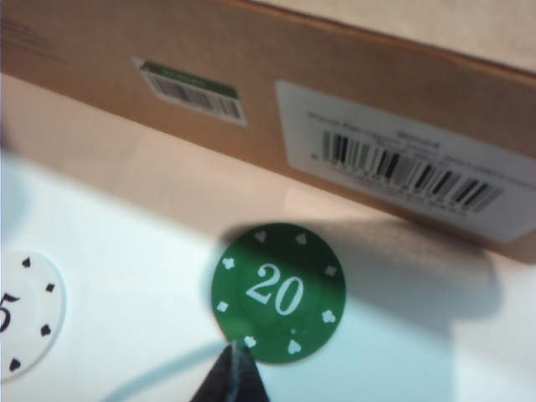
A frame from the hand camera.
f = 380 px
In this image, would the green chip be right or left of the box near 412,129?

Left.

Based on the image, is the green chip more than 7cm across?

No.

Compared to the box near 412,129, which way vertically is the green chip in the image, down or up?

Down.

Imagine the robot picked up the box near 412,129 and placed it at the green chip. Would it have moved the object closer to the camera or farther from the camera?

Farther.

